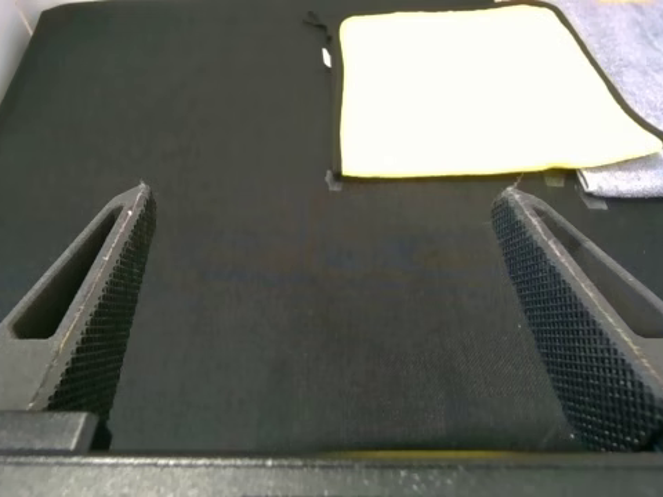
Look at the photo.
Please compare the spot at pixel column 333, row 221 and the yellow towel seen at column 478, row 90 and say which is nearer to the camera. Answer: The spot at pixel column 333, row 221
Give the depth of the spot at pixel column 51, row 62 relative to the camera. A rough figure will do. Write numbers in words. Answer: Fifty-one centimetres
Give the depth of the spot at pixel column 630, row 135 relative to the camera. A rough figure will do. Write numbers in words. Answer: Forty-eight centimetres
Tell me the distance from the viewpoint to the spot at pixel column 540, row 276. A rough figure will do. Write numbers in words. Answer: Ten centimetres
